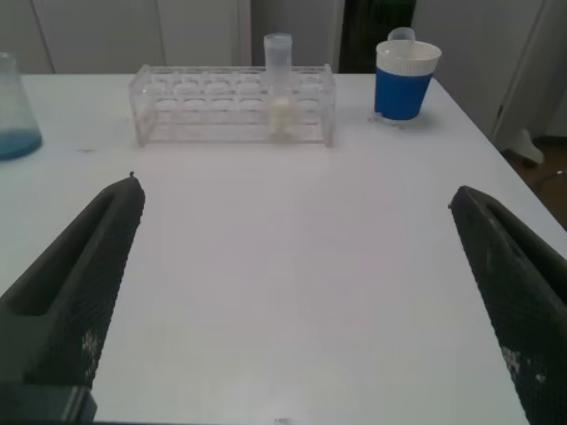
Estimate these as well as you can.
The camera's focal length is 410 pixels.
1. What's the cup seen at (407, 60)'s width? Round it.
The real-world width of the cup seen at (407, 60) is close to 0.07 meters.
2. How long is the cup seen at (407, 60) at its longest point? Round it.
The estimated length of the cup seen at (407, 60) is 0.10 meters.
